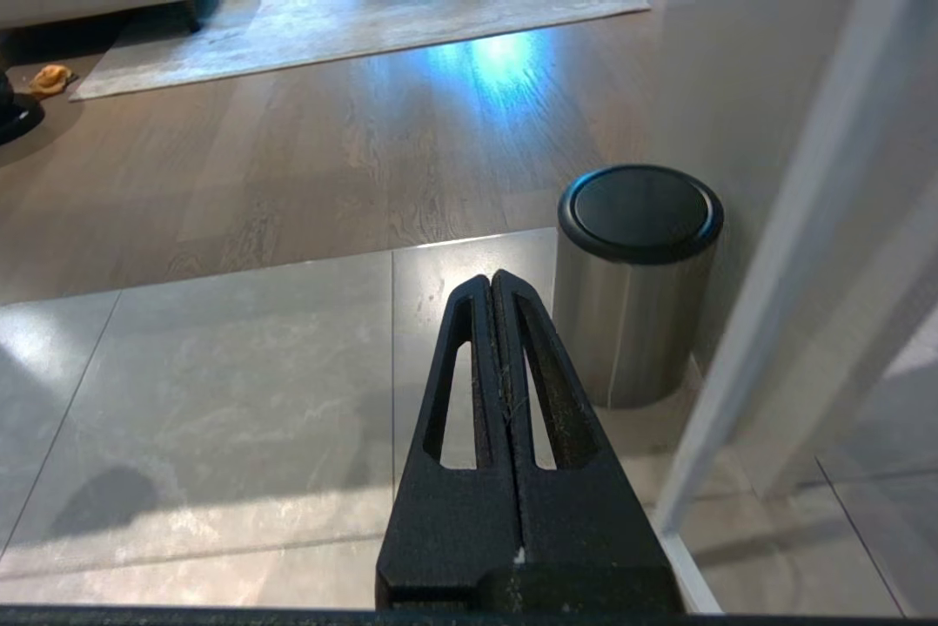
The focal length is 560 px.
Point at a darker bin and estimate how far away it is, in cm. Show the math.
Pixel: (632, 278)
Endpoints: (556, 267), (702, 304)
Apparent size = sqrt((702 - 556)^2 + (304 - 267)^2) = 151 px
Actual size: about 20.2 cm
Distance = focal length * actual size / apparent size = 560 * 20.2 / 151 = 74.9 cm
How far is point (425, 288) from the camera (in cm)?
110.6
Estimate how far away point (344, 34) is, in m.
1.947
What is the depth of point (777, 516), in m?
0.765
